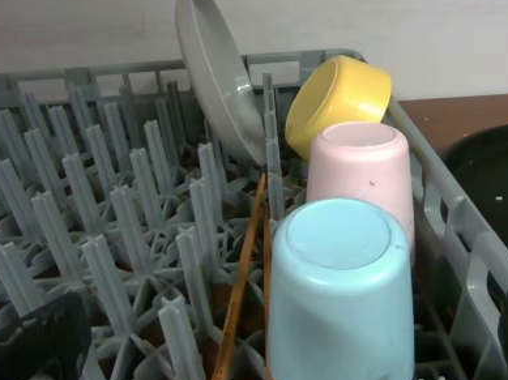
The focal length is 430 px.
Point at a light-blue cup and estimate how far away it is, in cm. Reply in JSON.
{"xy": [341, 353], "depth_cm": 16.5}
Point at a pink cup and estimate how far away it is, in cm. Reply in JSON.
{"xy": [358, 165], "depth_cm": 23.1}
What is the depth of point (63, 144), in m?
0.49
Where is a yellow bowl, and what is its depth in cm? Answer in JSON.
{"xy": [344, 93], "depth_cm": 36.1}
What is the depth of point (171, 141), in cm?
47.3
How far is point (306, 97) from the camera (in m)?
0.41
